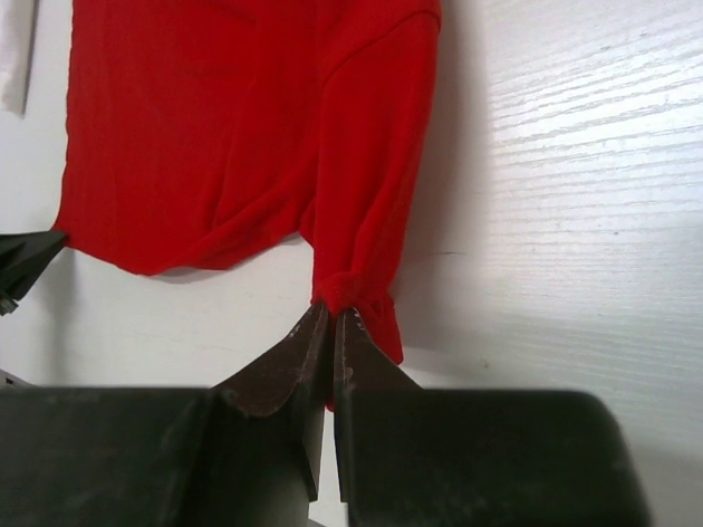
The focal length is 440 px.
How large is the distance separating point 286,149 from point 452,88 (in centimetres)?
9.8

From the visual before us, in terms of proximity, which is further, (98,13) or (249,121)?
(98,13)

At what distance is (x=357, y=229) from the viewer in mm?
189

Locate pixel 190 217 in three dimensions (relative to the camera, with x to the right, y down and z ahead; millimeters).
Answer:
(-117, -34, 317)

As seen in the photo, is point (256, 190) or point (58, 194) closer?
point (256, 190)

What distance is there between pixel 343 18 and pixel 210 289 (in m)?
0.197

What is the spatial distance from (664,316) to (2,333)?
82.3 cm

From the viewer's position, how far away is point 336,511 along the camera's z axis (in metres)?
0.244

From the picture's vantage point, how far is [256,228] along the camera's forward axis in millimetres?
269

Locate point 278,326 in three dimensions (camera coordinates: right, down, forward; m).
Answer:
(-0.045, 0.039, 0.270)

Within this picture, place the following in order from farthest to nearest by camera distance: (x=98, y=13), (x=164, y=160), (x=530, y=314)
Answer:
(x=98, y=13), (x=164, y=160), (x=530, y=314)

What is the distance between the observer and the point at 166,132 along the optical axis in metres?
0.343

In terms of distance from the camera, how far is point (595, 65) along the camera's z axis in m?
0.161

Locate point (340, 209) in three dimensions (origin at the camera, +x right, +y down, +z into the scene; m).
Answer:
(-0.005, -0.024, 0.195)

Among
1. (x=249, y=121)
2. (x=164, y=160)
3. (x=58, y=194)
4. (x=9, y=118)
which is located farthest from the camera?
(x=9, y=118)

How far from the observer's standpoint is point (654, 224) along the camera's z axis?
14.9 cm

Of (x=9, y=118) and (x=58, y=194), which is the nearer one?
(x=58, y=194)

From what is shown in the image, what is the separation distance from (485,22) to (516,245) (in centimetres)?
9.6

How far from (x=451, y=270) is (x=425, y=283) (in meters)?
0.014

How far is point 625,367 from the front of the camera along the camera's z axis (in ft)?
0.509

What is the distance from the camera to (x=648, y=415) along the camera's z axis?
151mm

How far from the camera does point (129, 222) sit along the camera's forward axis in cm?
38.6
